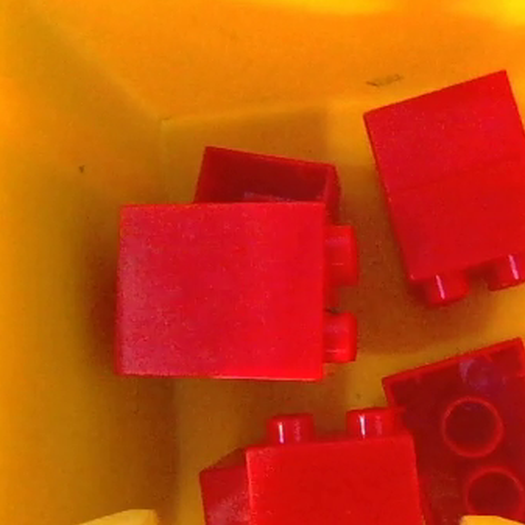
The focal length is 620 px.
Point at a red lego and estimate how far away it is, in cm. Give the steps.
Location: (451, 147)
Edges: (433, 93), (492, 288)
Span in the image = √((492 - 433)² + (288 - 93)²) = 204 px
True span ≈ 4.4 cm
Depth = focal length · true span / span in the image = 620 · 4.4 / 204 = 13.4 cm
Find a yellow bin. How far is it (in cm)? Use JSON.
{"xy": [94, 55], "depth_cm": 12.5}
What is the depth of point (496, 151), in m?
0.13
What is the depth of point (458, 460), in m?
0.13
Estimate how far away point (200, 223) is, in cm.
11.2
